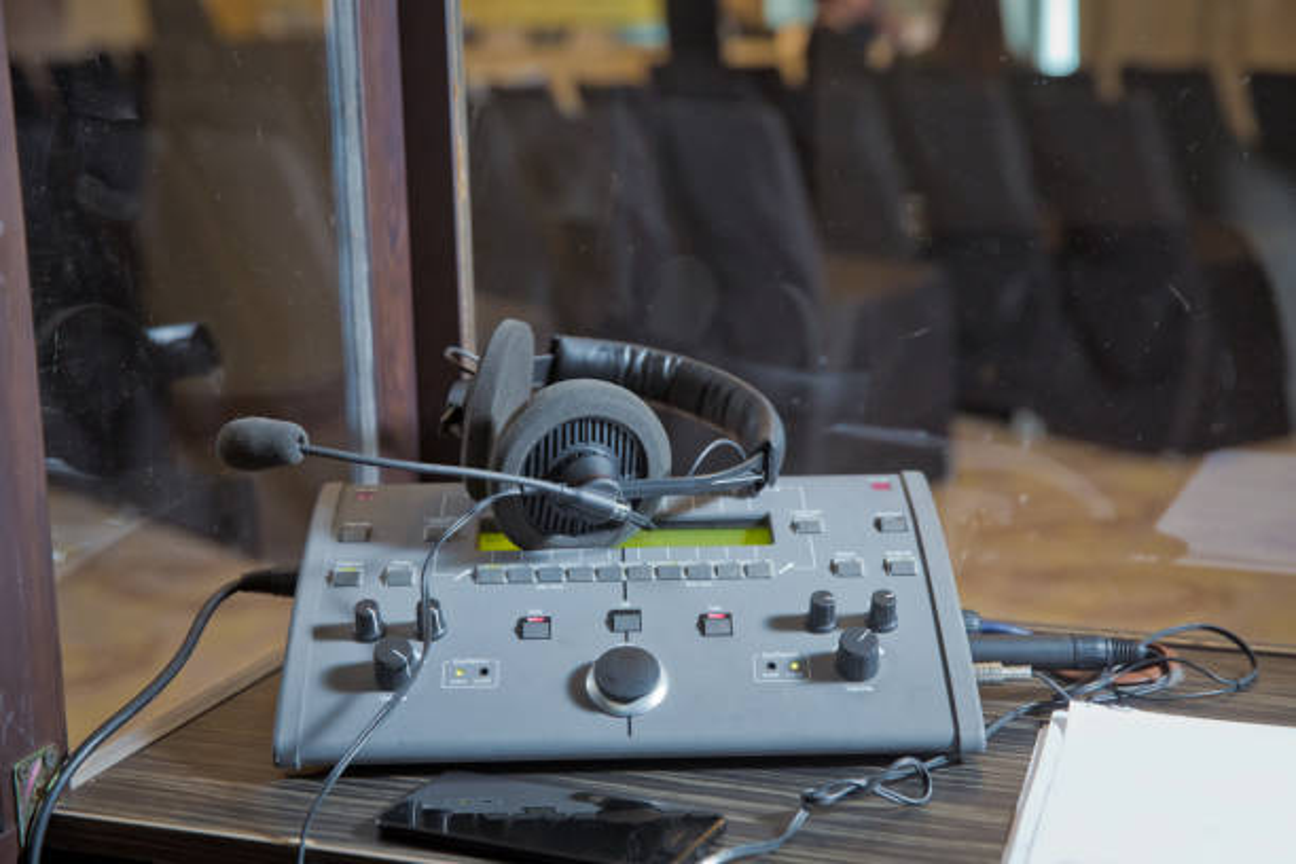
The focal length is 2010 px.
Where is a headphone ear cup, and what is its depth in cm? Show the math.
Position in the image: (577, 456)
Endpoints: (507, 534), (636, 397)
Apparent size = sqrt((636 - 507)**2 + (534 - 397)**2) = 188 px
Actual size ~ 8.6 cm
Depth = focal length * actual size / apparent size = 2010 * 8.6 / 188 = 91.9 cm
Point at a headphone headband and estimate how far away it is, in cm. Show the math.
Position in the image: (678, 390)
Endpoints: (553, 337), (782, 433)
Apparent size = sqrt((782 - 553)**2 + (433 - 337)**2) = 248 px
Actual size ~ 12.6 cm
Depth = focal length * actual size / apparent size = 2010 * 12.6 / 248 = 102.1 cm
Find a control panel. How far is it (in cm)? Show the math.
Position in the image: (632, 632)
Endpoints: (289, 638), (962, 625)
Apparent size = sqrt((962 - 289)**2 + (638 - 625)**2) = 673 px
Actual size ~ 29.6 cm
Depth = focal length * actual size / apparent size = 2010 * 29.6 / 673 = 88.4 cm
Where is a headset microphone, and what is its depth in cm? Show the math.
Position in the image: (564, 435)
Endpoints: (217, 447), (780, 430)
Apparent size = sqrt((780 - 217)**2 + (447 - 430)**2) = 563 px
Actual size ~ 25.9 cm
Depth = focal length * actual size / apparent size = 2010 * 25.9 / 563 = 92.5 cm
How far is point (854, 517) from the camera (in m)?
0.942
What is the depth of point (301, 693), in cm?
87.0
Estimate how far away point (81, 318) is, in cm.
93.4
